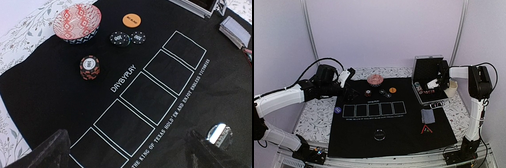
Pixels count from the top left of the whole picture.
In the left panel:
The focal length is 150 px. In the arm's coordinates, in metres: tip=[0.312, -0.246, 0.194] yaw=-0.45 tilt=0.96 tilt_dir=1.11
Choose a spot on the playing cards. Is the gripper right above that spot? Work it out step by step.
Playing cards: pixel (235, 30)
Where the gripper would land: (126, 140)
Offset right in the image ≈ 0.309 m
Offset up in the image ≈ 0.249 m
Image right, in the arm's axes = (cos(yaw), sin(yaw)) = (cos(-0.45), sin(-0.45)) = (0.900, -0.435)
Image up, in the arm's axes = (-sin(yaw), cos(yaw)) = (0.435, 0.900)
Move = offset right × image right + offset up × image up = 0.309 × (0.900, -0.435) + 0.249 × (0.435, 0.900) = (0.386, 0.090) m
New position = tip + move = (0.312, -0.246) + (0.386, 0.090) = (0.698, -0.156) m
Distance to move = √(0.386² + 0.090²) = 0.396 m
Lined up (within 0.02 m)? 0.396 ≥ 0.02, so no
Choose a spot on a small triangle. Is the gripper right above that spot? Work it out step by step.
Small triangle: pixel (251, 57)
Where the gripper would land: (126, 140)
Offset right in the image ≈ 0.356 m
Offset up in the image ≈ 0.176 m
Image right, in the arm's axes = (cos(yaw), sin(yaw)) = (cos(-0.45), sin(-0.45)) = (0.900, -0.435)
Image up, in the arm's axes = (-sin(yaw), cos(yaw)) = (0.435, 0.900)
Move = offset right × image right + offset up × image up = 0.356 × (0.900, -0.435) + 0.176 × (0.435, 0.900) = (0.397, 0.004) m
New position = tip + move = (0.312, -0.246) + (0.397, 0.004) = (0.709, -0.242) m
Distance to move = √(0.397² + 0.004²) = 0.397 m
Lined up (within 0.02 m)? 0.397 ≥ 0.02, so no
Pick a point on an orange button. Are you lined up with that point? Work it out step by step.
Orange button: pixel (131, 20)
Where the gripper would land: (126, 140)
Offset right in the image ≈ 0.012 m
Offset up in the image ≈ 0.291 m
Image right, in the arm's axes = (cos(yaw), sin(yaw)) = (cos(-0.45), sin(-0.45)) = (0.900, -0.435)
Image up, in the arm's axes = (-sin(yaw), cos(yaw)) = (0.435, 0.900)
Move = offset right × image right + offset up × image up = 0.012 × (0.900, -0.435) + 0.291 × (0.435, 0.900) = (0.137, 0.257) m
New position = tip + move = (0.312, -0.246) + (0.137, 0.257) = (0.449, 0.011) m
Distance to move = √(0.137² + 0.257²) = 0.291 m
Lined up (within 0.02 m)? 0.291 ≥ 0.02, so no
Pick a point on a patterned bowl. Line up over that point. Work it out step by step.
Patterned bowl: pixel (76, 23)
Where the gripper would land: (126, 140)
Offset right in the image ≈ -0.134 m
Offset up in the image ≈ 0.274 m
Image right, in the arm's axes = (cos(yaw), sin(yaw)) = (cos(-0.45), sin(-0.45)) = (0.900, -0.435)
Image up, in the arm's axes = (-sin(yaw), cos(yaw)) = (0.435, 0.900)
Move = offset right × image right + offset up × image up = -0.134 × (0.900, -0.435) + 0.274 × (0.435, 0.900) = (-0.001, 0.305) m
New position = tip + move = (0.312, -0.246) + (-0.001, 0.305) = (0.311, 0.059) m
Distance to move = √((-0.001)² + 0.305²) = 0.305 m
Lined up to begin with (within 0.02 m)? 0.305 ≥ 0.02, so no
